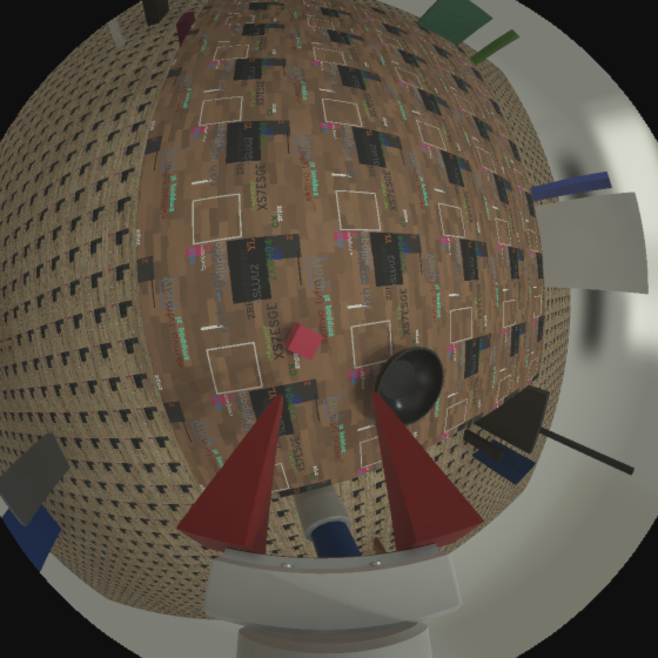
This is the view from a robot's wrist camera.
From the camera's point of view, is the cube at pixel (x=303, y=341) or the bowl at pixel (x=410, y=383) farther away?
The bowl
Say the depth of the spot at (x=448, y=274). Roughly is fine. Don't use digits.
Thirty-three centimetres
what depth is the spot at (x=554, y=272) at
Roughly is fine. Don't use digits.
Ninety-two centimetres
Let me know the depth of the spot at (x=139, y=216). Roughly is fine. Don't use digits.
Nineteen centimetres
